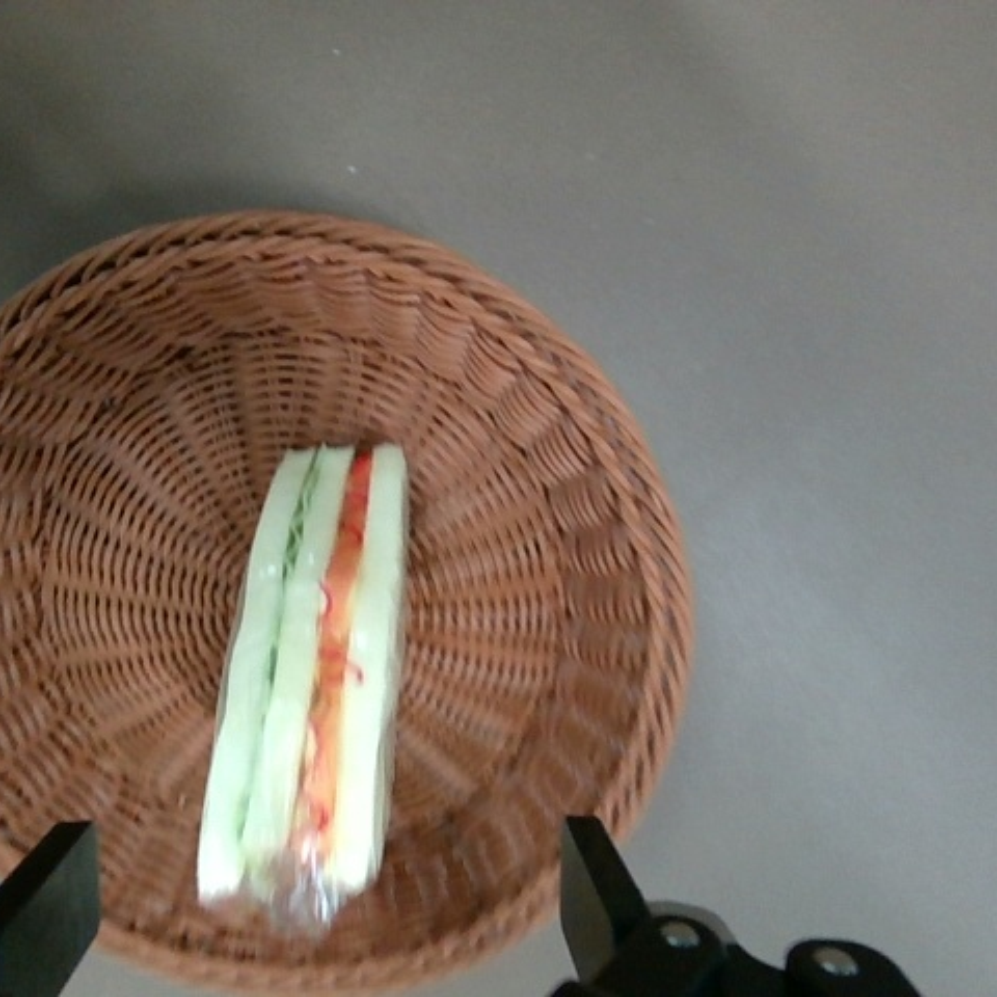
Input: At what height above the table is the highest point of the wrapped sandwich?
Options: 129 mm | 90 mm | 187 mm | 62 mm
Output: 129 mm
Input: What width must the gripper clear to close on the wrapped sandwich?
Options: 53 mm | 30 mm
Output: 53 mm
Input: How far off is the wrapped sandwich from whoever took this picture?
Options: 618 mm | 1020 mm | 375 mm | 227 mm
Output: 227 mm
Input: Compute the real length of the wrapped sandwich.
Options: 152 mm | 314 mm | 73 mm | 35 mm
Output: 152 mm
